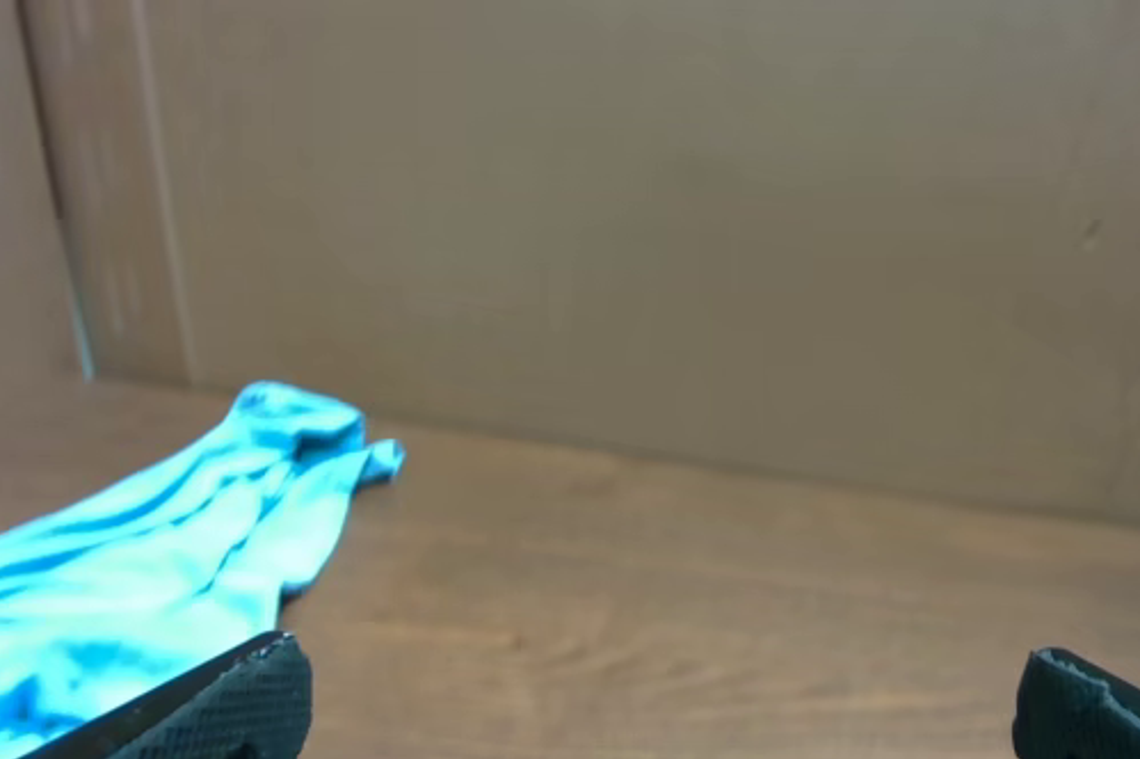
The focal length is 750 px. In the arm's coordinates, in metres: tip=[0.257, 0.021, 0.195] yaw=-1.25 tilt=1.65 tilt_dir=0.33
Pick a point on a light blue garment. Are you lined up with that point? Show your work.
Light blue garment: pixel (101, 597)
Where the gripper would land if lowered straight down: below the picture
Error right in the picture ≈ -0.260 m
Error up in the picture ≈ 0.237 m
Picture right, in the arm's axes = (cos(yaw), sin(yaw)) = (cos(-1.25), sin(-1.25)) = (0.315, -0.949)
Picture up, in the arm's axes = (-sin(yaw), cos(yaw)) = (0.949, 0.315)
Move = error right * picture right + error up * picture up = -0.260 * (0.315, -0.949) + 0.237 * (0.949, 0.315) = (0.143, 0.321) m
Target = tip + move = (0.257, 0.021) + (0.143, 0.321) = (0.400, 0.342) m
Distance to move = sqrt(0.143^2 + 0.321^2) = 0.351 m
Lined up (within 0.02 m)? 0.351 >= 0.02, so no
